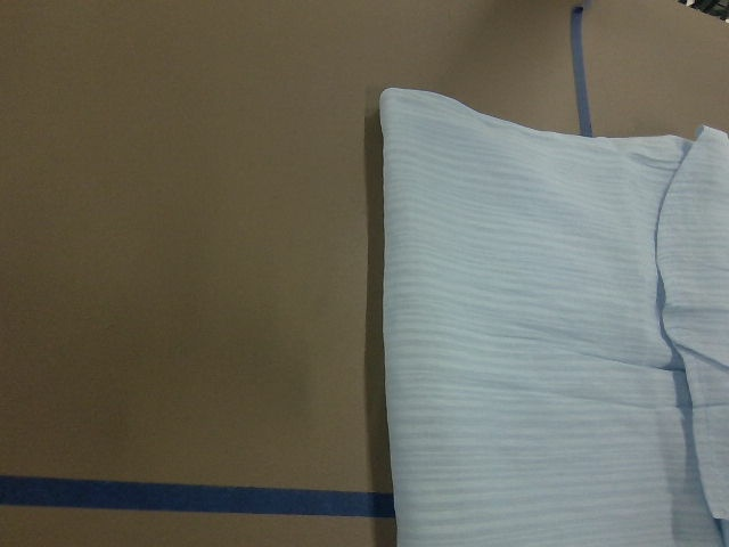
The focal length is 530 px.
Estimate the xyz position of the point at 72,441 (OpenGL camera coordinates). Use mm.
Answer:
(-112, -63, -203)

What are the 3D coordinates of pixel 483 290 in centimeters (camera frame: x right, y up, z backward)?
(6.3, -0.7, -28.1)

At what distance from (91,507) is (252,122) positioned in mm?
188

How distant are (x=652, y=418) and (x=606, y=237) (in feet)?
0.359

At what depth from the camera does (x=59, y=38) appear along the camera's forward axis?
0.253 m

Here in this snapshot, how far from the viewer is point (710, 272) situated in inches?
13.70

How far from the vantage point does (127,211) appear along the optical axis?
23.7cm

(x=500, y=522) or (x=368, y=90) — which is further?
(x=368, y=90)

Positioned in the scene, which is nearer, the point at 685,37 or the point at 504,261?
the point at 504,261

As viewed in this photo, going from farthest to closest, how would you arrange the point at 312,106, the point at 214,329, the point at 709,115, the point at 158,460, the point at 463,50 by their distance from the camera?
the point at 709,115, the point at 463,50, the point at 312,106, the point at 214,329, the point at 158,460

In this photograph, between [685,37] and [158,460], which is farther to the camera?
[685,37]

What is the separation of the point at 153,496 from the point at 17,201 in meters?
0.135

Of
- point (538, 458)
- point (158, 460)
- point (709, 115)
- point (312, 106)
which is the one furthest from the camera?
point (709, 115)

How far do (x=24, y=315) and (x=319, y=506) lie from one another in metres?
0.143

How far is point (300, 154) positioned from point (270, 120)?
2.4 centimetres

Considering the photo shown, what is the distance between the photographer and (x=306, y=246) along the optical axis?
0.261 meters

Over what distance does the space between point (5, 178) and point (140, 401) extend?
112 millimetres

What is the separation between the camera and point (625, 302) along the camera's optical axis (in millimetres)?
318

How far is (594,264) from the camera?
1.045ft

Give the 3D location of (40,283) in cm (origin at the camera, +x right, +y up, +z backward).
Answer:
(-13.3, -0.3, -21.7)

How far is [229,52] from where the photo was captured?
0.283m

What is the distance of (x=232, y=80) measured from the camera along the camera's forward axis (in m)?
0.278

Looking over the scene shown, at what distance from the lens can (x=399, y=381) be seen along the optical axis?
0.246m
